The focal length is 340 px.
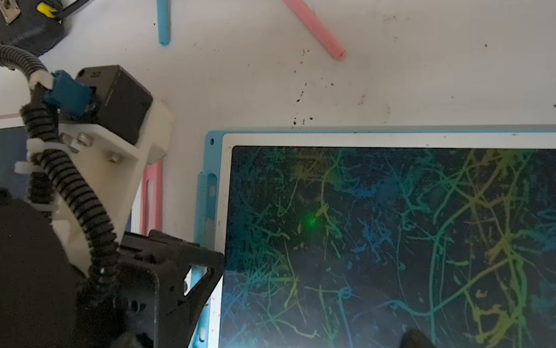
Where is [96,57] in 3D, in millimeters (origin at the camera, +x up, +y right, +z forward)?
(101, -168, 307)

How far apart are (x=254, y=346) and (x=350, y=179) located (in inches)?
4.95

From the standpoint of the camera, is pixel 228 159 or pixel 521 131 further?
pixel 228 159

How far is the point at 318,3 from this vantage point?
0.836 ft

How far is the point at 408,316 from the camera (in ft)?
0.714

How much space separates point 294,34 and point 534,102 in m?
0.159

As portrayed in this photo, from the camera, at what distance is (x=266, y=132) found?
10.08 inches

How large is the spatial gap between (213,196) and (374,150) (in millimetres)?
120

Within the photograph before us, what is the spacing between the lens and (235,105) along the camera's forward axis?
0.265 m

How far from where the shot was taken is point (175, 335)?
0.575 ft

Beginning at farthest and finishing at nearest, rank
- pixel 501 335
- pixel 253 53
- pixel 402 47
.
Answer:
pixel 253 53 > pixel 402 47 > pixel 501 335

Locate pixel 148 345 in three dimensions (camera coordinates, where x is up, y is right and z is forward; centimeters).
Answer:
(-7.7, -6.3, 16.7)

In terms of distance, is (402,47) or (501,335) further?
(402,47)

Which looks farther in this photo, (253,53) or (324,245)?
(253,53)

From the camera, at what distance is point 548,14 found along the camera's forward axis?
8.48 inches

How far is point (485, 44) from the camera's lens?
0.223 m

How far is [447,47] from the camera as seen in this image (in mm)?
229

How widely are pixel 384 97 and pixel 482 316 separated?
0.447 feet

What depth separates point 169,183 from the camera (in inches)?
10.76

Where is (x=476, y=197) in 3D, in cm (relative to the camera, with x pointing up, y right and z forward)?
(-1.2, 11.8, 21.3)

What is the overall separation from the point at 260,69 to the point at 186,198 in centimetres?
11.0

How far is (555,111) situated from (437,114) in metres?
0.063

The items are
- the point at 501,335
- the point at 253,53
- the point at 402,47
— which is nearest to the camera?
the point at 501,335
